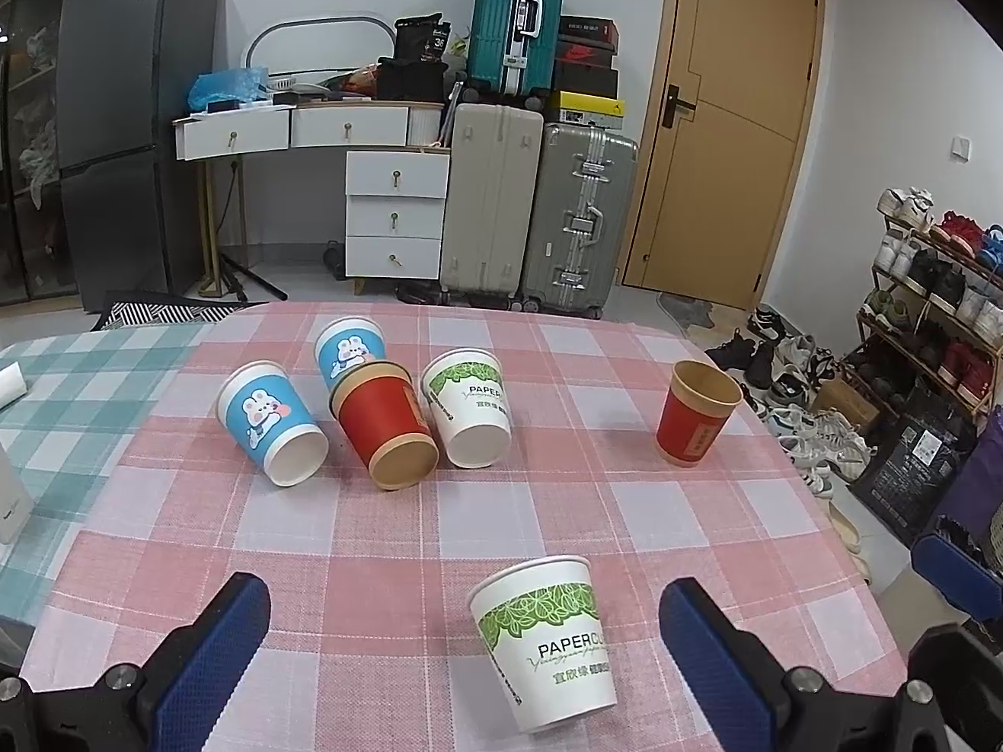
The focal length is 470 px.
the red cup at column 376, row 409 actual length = 0.106 m
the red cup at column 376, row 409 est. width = 0.060 m
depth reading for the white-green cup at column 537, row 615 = 0.227 m
